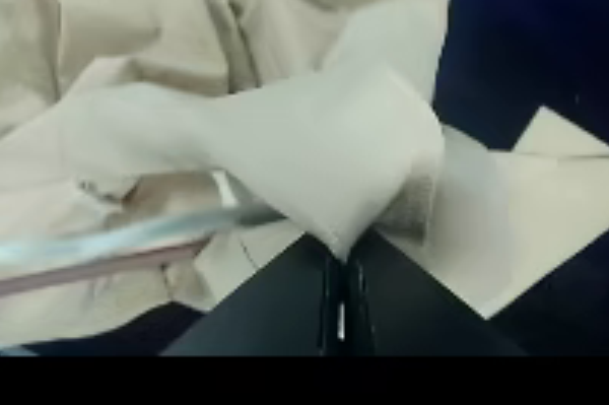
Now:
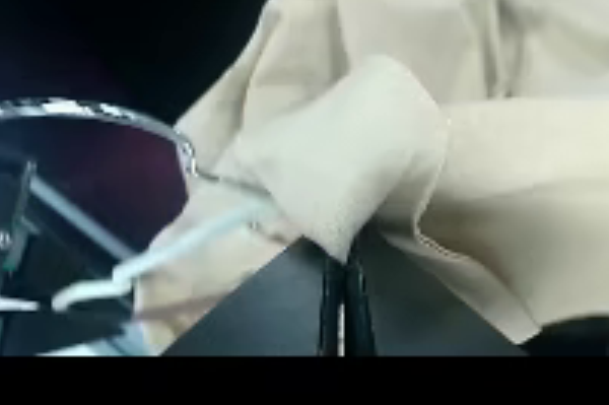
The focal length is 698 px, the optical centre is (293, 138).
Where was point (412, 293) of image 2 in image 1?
on the gripper
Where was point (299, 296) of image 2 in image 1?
on the gripper
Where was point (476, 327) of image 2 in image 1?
on the gripper
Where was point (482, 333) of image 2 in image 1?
on the gripper
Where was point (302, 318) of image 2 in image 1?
on the gripper
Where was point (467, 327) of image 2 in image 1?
on the gripper
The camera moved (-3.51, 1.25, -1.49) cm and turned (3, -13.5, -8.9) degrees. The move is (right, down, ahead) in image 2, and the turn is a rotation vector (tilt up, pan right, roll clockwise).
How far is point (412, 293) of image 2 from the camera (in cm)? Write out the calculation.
In image 1: it moves with the camera, so can't triangulate
Estimated depth ~ 12.7 cm
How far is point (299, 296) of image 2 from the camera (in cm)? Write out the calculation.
In image 1: it moves with the camera, so can't triangulate
Estimated depth ~ 12.7 cm
